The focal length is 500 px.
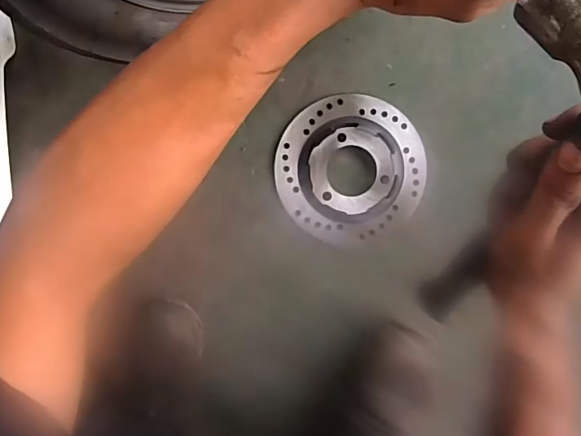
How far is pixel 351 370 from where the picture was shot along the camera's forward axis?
1.977ft

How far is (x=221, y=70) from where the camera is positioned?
0.724 ft

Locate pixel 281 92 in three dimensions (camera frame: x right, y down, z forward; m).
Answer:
(-0.010, -0.146, 0.570)

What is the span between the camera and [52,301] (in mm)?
231

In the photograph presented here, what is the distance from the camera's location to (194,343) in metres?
0.584

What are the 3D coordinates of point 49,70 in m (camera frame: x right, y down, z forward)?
(-0.325, -0.189, 0.597)

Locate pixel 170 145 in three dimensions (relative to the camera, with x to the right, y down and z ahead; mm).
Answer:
(-57, -34, 234)

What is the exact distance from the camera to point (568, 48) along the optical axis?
6.85 inches

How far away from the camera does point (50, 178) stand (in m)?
0.229

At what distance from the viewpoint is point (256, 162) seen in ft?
1.912

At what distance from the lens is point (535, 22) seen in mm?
180

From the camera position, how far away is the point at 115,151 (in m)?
0.229
